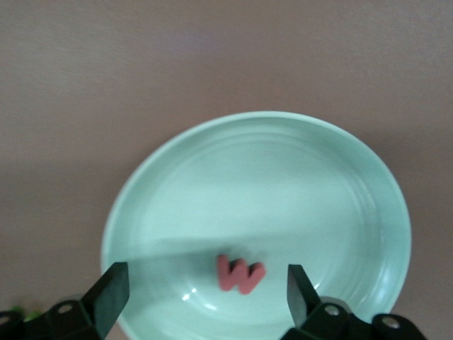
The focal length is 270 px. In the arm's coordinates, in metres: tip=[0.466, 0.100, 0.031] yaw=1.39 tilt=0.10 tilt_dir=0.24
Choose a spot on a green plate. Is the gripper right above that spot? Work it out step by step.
Green plate: pixel (277, 189)
Where the gripper would land: (210, 246)
Gap right in the image ~ 0.046 m
Gap up in the image ~ 0.041 m
Image right, in the arm's axes = (cos(yaw), sin(yaw)) = (cos(1.39), sin(1.39)) = (0.180, 0.984)
Image up, in the arm's axes = (-sin(yaw), cos(yaw)) = (-0.984, 0.180)
Move = gap right * image right + gap up * image up = 0.046 * (0.180, 0.984) + 0.041 * (-0.984, 0.180) = (-0.032, 0.053) m
Target = tip + move = (0.466, 0.100) + (-0.032, 0.053) = (0.434, 0.153) m
Length of the move = sqrt((-0.032)**2 + 0.053**2) = 0.062 m
Lined up (within 0.02 m)? 0.062 >= 0.02, so no
